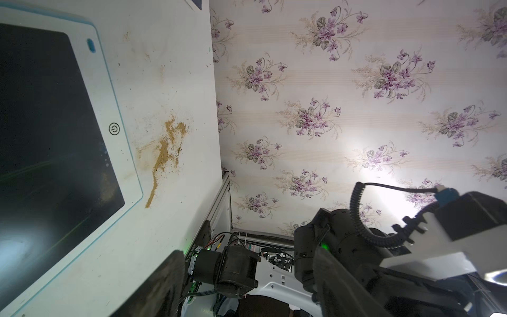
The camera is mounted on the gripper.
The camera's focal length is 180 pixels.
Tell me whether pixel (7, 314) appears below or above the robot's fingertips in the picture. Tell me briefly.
In the picture, pixel (7, 314) is below the robot's fingertips.

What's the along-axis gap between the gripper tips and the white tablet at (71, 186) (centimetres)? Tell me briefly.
7.2 centimeters from the fingertips.

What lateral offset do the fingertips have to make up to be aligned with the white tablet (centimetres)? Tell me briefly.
That's 16.5 centimeters left.

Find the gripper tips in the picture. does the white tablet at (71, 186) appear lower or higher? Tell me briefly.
In the picture, the white tablet at (71, 186) appears higher than the gripper tips.

